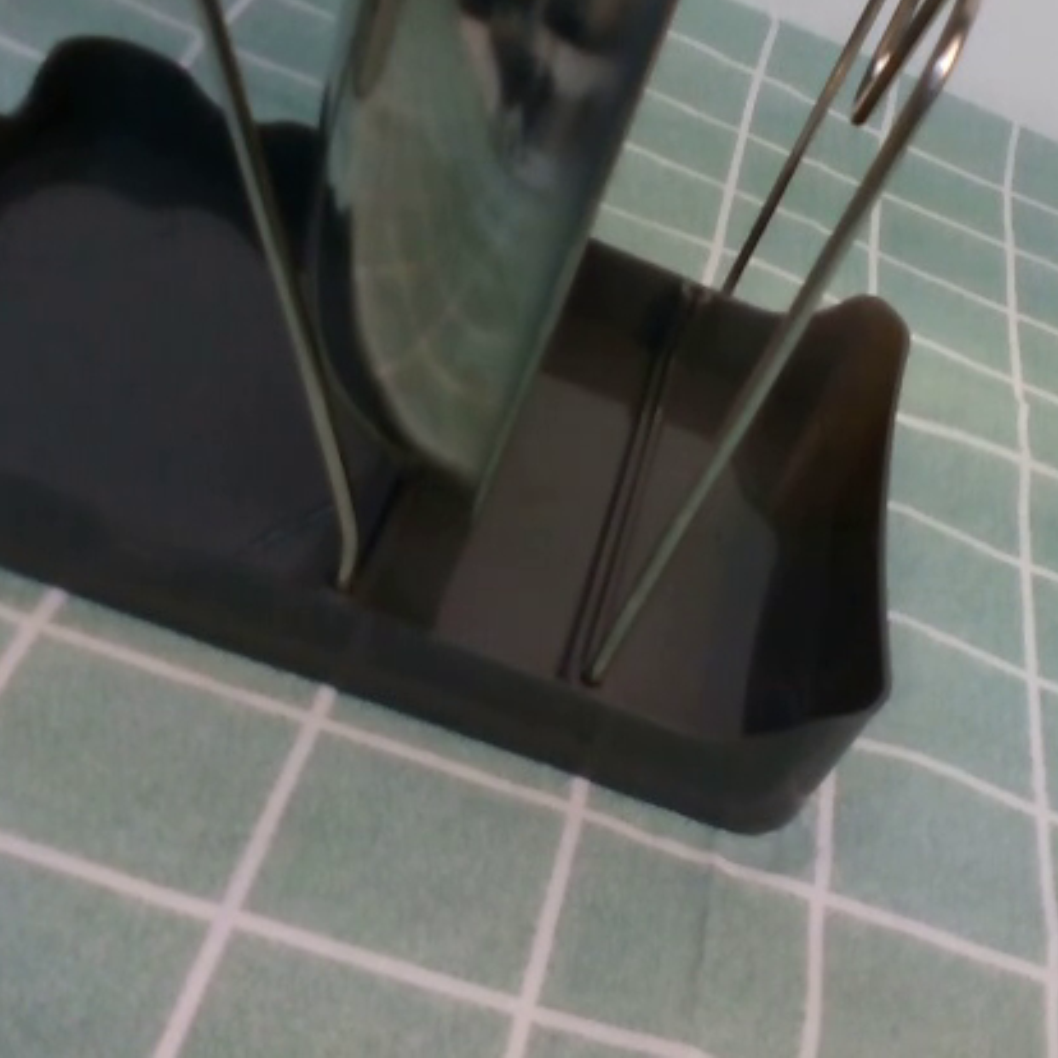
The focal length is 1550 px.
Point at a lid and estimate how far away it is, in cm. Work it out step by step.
Position in the image: (497, 139)
Endpoints: (338, 55), (614, 161)
Span in the image = √((614 − 338)² + (161 − 55)²) = 296 px
Real span ≈ 3.7 cm
Distance = focal length × real span / span in the image = 1550 × 3.7 / 296 = 19.4 cm
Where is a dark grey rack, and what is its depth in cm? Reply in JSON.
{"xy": [103, 346], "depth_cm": 32.2}
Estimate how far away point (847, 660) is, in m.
0.315
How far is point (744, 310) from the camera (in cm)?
39.0
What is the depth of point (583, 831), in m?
0.284
